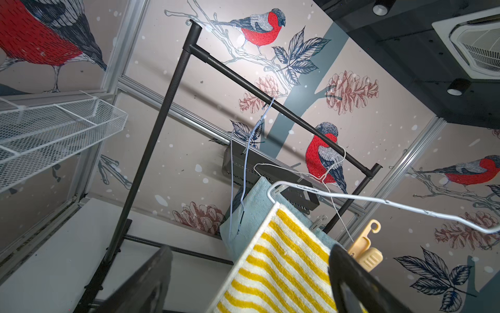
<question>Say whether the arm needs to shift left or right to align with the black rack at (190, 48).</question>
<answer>My answer: left.</answer>
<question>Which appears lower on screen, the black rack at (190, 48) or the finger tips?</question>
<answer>The finger tips are lower in the picture.</answer>
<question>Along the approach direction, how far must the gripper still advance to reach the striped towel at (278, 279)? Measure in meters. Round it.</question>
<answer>0.06 m ahead.</answer>
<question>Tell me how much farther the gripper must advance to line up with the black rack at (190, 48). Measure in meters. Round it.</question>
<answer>0.29 m along the approach axis.</answer>
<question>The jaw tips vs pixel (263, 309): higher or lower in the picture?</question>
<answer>The jaw tips are higher in the picture.</answer>
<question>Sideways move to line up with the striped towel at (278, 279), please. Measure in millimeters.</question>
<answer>34 mm to the right, roughly.</answer>
